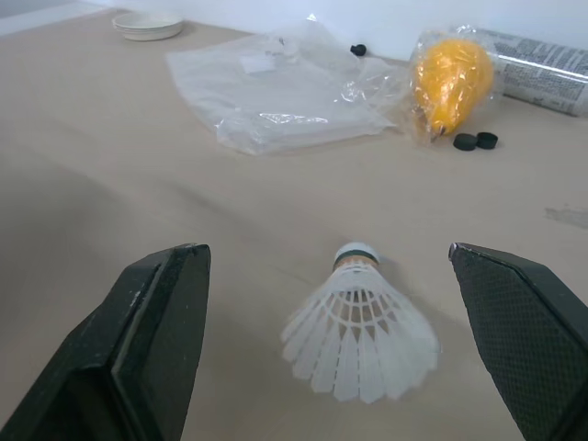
The white shuttlecock seen at [360, 332] lies at roughly 17.8 cm from the camera.
Relative to the camera, the surface at [328, 323] sits at a depth of 18.2 cm.
Looking at the surface at [483, 341] and the surface at [547, 359], what sits nearer the lens is the surface at [547, 359].
